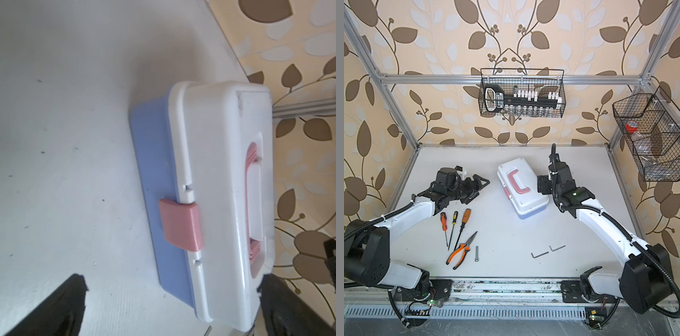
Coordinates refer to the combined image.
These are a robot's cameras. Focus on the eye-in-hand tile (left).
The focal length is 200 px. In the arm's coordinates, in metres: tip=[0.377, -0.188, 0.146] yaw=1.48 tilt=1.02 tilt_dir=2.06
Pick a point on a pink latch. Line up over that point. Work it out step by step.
Pink latch: pixel (180, 226)
Going straight down, the gripper lands at: (51, 238)
Error right in the image ≈ 0.094 m
Error up in the image ≈ 0.002 m
Image right, in the arm's axes = (cos(yaw), sin(yaw)) = (cos(1.48), sin(1.48)) = (0.091, 0.996)
Image up, in the arm's axes = (-sin(yaw), cos(yaw)) = (-0.996, 0.091)
Move = error right * image right + error up * image up = 0.094 * (0.091, 0.996) + 0.002 * (-0.996, 0.091) = (0.007, 0.094) m
New position = tip + move = (0.377, -0.188) + (0.007, 0.094) = (0.384, -0.094) m
Length of the move = sqrt(0.007^2 + 0.094^2) = 0.094 m
Lined up already (within 0.02 m)? 0.094 >= 0.02, so no
